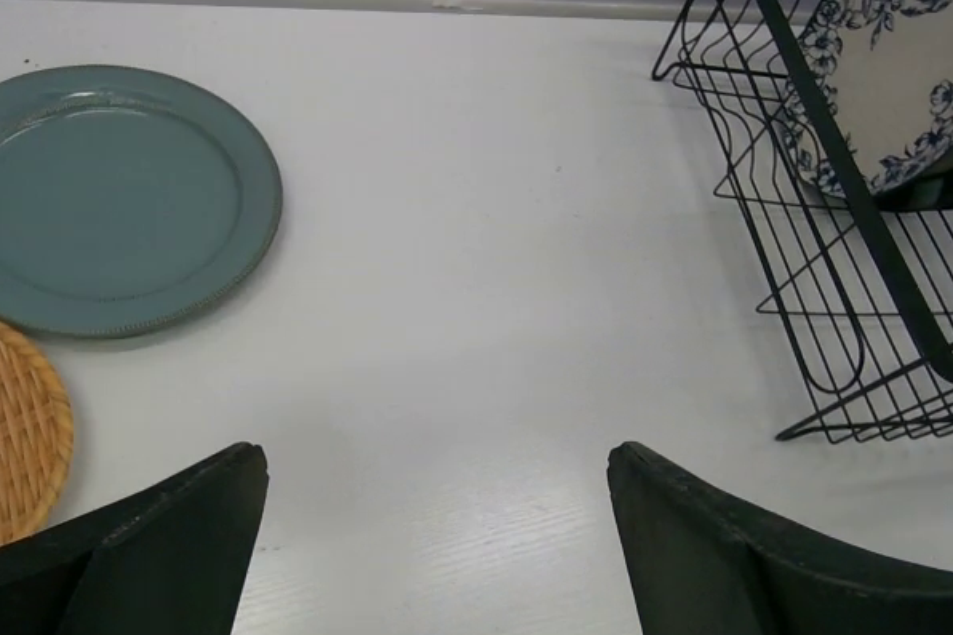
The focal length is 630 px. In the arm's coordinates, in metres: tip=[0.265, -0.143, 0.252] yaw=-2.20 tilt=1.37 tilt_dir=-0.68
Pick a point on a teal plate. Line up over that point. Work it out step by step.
Teal plate: pixel (114, 194)
Where the gripper would land: (356, 603)
Gap right in the picture ≈ -0.181 m
Gap up in the picture ≈ 0.255 m
Picture right, in the arm's axes = (cos(yaw), sin(yaw)) = (cos(-2.20), sin(-2.20)) = (-0.589, -0.808)
Picture up, in the arm's axes = (-sin(yaw), cos(yaw)) = (0.808, -0.589)
Move = gap right × picture right + gap up × picture up = -0.181 × (-0.589, -0.808) + 0.255 × (0.808, -0.589) = (0.313, -0.004) m
New position = tip + move = (0.265, -0.143) + (0.313, -0.004) = (0.578, -0.147) m
Distance to move = √(0.313² + (-0.004)²) = 0.313 m
Lined up before moving (within 0.02 m)? 0.313 ≥ 0.02, so no
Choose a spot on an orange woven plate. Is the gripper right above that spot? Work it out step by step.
Orange woven plate: pixel (7, 405)
Where the gripper would land: (356, 603)
Gap right in the picture ≈ -0.199 m
Gap up in the picture ≈ 0.095 m
Picture right, in the arm's axes = (cos(yaw), sin(yaw)) = (cos(-2.20), sin(-2.20)) = (-0.589, -0.808)
Picture up, in the arm's axes = (-sin(yaw), cos(yaw)) = (0.808, -0.589)
Move = gap right × picture right + gap up × picture up = -0.199 × (-0.589, -0.808) + 0.095 × (0.808, -0.589) = (0.194, 0.105) m
New position = tip + move = (0.265, -0.143) + (0.194, 0.105) = (0.459, -0.038) m
Distance to move = √(0.194² + 0.105²) = 0.221 m
Lined up (within 0.02 m)? 0.221 ≥ 0.02, so no
